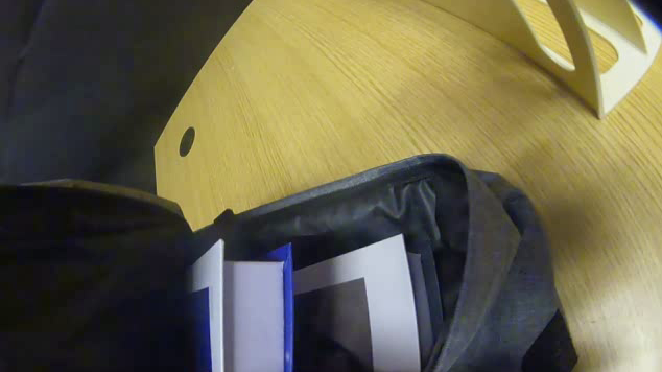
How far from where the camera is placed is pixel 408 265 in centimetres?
17.3

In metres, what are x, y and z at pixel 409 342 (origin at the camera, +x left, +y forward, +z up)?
(-0.045, 0.149, -0.084)

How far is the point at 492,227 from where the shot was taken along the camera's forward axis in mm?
128

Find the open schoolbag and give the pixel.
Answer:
(485,314)

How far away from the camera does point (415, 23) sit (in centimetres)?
25.0

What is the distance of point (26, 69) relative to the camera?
350mm

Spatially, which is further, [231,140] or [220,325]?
[231,140]

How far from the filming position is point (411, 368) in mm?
141

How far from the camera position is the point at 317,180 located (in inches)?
11.41

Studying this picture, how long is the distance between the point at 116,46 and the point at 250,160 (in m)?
0.345

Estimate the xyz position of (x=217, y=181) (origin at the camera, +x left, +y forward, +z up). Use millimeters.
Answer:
(145, 416, 9)

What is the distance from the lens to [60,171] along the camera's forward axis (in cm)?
55.9

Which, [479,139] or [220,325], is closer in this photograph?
[220,325]

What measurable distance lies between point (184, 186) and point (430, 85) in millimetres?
413

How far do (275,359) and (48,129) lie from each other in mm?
648

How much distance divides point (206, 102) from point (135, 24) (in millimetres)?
200

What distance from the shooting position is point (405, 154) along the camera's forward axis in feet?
0.771

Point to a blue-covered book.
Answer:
[257,355]
